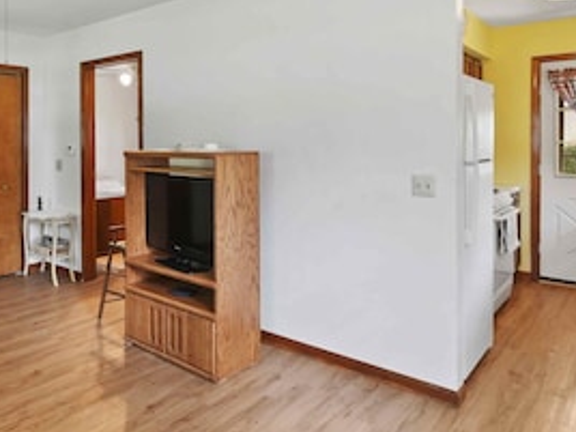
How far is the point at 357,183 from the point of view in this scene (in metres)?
3.07

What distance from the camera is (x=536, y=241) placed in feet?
17.6

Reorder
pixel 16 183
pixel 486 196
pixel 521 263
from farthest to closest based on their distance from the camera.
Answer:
1. pixel 521 263
2. pixel 16 183
3. pixel 486 196

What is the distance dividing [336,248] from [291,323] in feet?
1.95

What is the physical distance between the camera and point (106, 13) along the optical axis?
3881mm

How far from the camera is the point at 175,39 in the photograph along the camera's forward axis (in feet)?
12.1

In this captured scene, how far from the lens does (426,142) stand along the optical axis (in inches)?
112

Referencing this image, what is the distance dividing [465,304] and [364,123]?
3.49 ft

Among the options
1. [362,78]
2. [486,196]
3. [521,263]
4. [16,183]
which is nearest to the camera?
[362,78]

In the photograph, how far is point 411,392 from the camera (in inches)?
120

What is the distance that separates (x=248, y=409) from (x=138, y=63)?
2744 millimetres

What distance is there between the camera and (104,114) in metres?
5.88

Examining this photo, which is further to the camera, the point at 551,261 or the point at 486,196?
the point at 551,261

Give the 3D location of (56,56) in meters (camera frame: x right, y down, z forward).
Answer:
(-2.27, -1.56, 4.52)

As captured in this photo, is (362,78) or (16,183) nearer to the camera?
(362,78)

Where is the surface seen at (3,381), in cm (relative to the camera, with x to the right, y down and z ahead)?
(-157, 90, 268)

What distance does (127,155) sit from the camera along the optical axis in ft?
10.9

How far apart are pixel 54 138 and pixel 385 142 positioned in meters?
3.31

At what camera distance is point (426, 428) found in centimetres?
273

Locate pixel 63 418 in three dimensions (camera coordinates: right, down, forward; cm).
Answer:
(-109, 95, 243)

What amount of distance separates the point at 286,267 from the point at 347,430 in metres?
1.03

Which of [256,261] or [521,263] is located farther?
[521,263]

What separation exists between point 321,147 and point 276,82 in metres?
0.51
